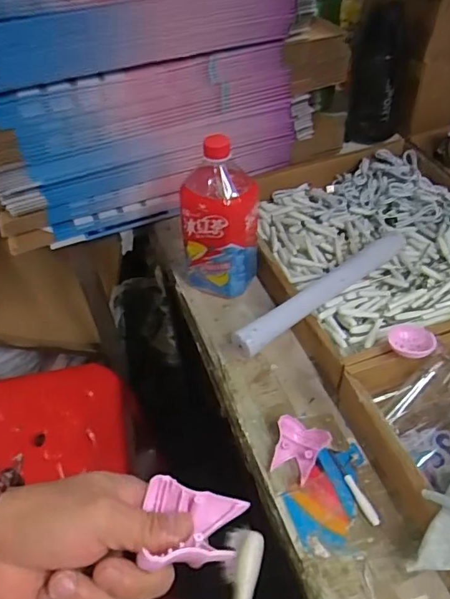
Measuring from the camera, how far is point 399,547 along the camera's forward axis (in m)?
0.466

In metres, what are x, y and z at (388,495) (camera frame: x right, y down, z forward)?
(0.164, 0.196, 0.502)

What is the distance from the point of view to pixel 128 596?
0.863 feet

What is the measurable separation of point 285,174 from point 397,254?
0.744ft

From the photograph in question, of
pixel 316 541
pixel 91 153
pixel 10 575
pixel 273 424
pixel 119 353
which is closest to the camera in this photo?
pixel 10 575

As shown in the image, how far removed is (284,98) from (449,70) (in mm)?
297

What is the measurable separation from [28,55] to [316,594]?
67.3 cm

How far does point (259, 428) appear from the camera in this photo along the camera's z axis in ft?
1.819

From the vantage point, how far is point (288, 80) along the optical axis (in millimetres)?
774

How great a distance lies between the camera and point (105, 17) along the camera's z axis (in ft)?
2.037

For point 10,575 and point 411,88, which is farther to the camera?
point 411,88

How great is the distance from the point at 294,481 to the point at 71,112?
0.549m

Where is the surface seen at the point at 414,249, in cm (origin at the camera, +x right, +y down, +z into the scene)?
(27.0, -7.1, 71.0)

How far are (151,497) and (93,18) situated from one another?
1.893 ft

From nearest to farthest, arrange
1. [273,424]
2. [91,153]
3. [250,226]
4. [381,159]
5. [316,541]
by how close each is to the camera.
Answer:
1. [316,541]
2. [273,424]
3. [250,226]
4. [91,153]
5. [381,159]

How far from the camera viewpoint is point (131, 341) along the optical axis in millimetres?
1131

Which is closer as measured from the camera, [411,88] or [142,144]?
[142,144]

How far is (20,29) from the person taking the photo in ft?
1.964

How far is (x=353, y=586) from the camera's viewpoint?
44.2cm

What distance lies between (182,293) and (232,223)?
0.158 m

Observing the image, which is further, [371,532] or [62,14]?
[62,14]

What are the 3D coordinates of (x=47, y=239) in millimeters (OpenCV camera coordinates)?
(-275, -93, 776)

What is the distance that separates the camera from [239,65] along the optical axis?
2.382 ft
